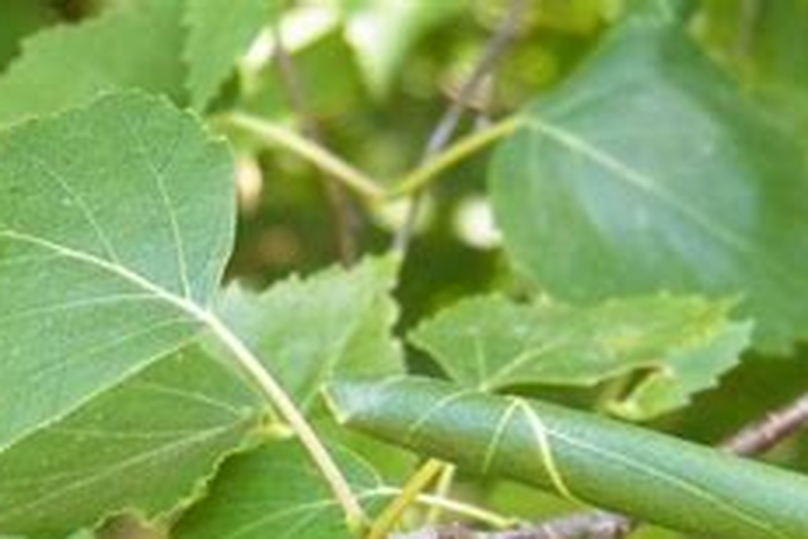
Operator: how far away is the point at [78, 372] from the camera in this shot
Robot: Depth: 33.3cm.
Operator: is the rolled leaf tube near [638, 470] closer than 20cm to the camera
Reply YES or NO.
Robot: NO
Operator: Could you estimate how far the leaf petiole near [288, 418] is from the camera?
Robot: Maybe 34.2cm.
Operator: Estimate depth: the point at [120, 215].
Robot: Its depth is about 34.0cm.
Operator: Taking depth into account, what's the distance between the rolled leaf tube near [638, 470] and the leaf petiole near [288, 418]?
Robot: It's about 3.9cm.
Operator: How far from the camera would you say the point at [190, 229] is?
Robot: About 34.1cm from the camera.
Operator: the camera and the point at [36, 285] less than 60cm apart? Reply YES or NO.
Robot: YES
